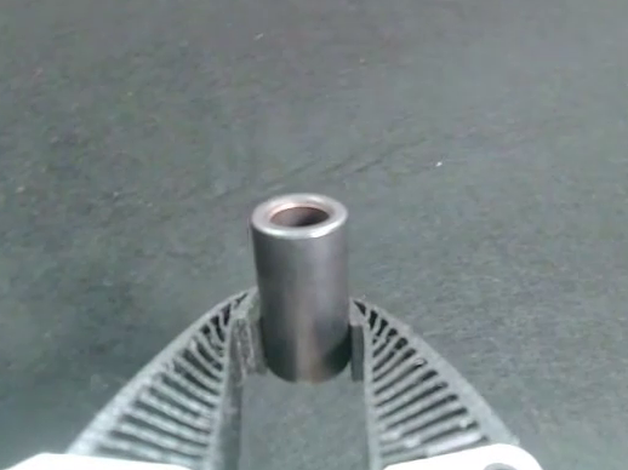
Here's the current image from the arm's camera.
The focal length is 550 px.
The estimate for the length of the sleeve is 4.1 centimetres.
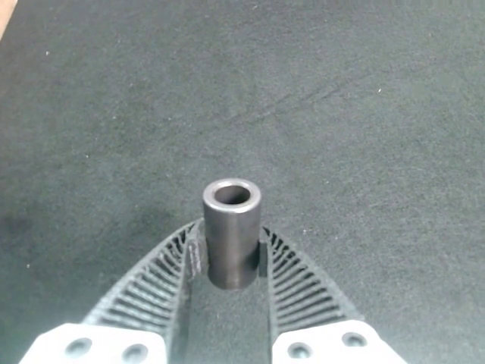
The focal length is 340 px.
The estimate for the length of the grey sleeve is 4.2 centimetres.
